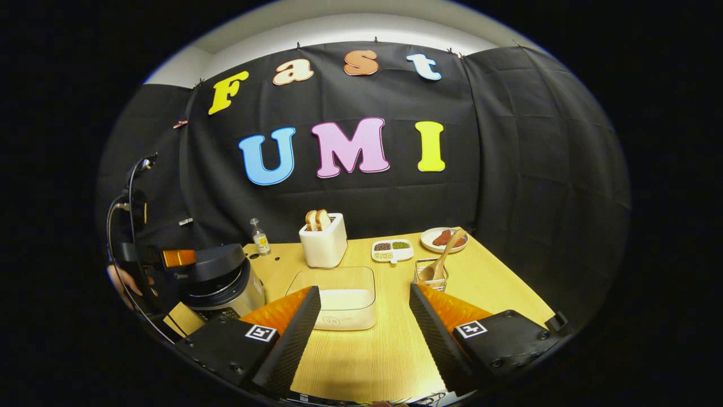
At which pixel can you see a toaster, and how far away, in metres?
(323, 239), 0.587 metres

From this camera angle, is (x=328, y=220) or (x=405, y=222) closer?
(x=328, y=220)

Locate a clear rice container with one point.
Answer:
[339, 303]

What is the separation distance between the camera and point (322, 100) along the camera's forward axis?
0.742 metres

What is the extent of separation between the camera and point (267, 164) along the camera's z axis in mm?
788

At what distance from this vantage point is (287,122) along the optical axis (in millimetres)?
747

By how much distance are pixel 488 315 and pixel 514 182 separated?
3.508ft

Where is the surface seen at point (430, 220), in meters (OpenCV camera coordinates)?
(0.386, 0.087, 1.001)

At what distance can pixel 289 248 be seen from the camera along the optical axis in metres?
0.804

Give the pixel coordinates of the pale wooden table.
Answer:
(367, 355)

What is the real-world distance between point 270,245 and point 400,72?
1.335 metres

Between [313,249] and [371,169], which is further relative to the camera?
[371,169]

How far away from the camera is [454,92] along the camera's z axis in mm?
846

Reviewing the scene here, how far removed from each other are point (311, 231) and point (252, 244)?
0.518m

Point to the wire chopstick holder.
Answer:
[430,275]

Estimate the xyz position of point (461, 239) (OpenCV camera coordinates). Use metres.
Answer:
(0.403, 0.151, 0.655)

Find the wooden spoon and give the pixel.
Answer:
(444, 257)

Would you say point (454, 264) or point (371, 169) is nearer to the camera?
point (454, 264)

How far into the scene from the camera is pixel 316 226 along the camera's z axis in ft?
2.019

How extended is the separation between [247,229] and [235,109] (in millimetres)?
774

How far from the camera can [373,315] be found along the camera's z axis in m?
0.320

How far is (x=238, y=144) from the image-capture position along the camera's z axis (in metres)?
0.728
